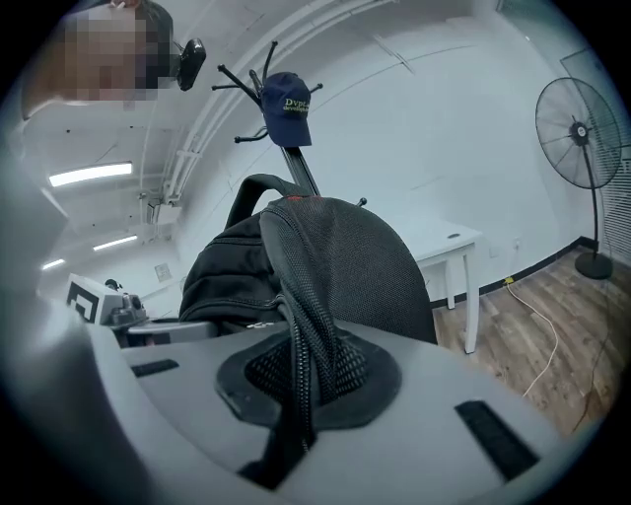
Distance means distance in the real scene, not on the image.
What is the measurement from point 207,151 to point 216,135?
35.0 centimetres

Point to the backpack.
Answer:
(325,266)

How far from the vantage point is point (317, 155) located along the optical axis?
1.21 metres

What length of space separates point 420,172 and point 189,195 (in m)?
3.88

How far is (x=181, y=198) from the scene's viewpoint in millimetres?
2553

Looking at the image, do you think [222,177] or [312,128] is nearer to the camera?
[312,128]

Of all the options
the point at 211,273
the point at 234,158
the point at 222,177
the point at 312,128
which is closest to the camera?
the point at 211,273

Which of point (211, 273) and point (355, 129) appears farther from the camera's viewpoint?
point (355, 129)

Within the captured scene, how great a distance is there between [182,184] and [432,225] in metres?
3.33

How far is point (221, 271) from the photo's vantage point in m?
0.15

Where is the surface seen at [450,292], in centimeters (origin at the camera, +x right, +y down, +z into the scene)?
(112.6, 37.0, 97.5)

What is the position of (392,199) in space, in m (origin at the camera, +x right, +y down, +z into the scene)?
(0.590, -0.376, 1.042)

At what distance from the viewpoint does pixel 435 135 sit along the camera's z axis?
75.6cm

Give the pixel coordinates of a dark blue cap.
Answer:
(286,108)

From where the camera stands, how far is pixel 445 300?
1.02 m

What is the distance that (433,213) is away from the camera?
92.6 centimetres

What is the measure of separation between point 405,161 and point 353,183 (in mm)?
445

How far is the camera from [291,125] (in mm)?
318

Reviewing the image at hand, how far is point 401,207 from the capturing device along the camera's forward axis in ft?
3.37
